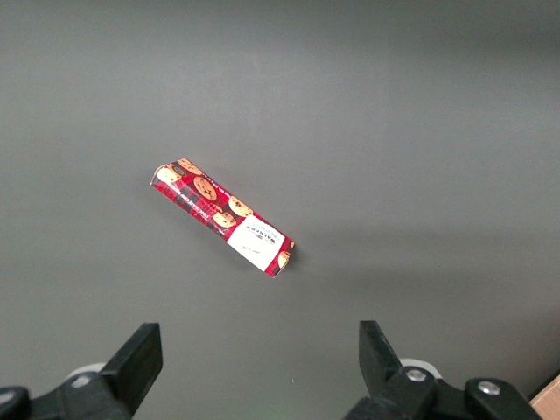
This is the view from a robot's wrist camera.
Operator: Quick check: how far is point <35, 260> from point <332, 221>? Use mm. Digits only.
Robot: 520
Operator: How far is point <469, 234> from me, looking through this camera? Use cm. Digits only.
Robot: 58.1
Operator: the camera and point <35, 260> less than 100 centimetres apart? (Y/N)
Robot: Y.
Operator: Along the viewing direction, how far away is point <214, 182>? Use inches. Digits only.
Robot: 21.9
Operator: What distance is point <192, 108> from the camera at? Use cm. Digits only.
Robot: 53.8
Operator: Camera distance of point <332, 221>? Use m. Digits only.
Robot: 0.578
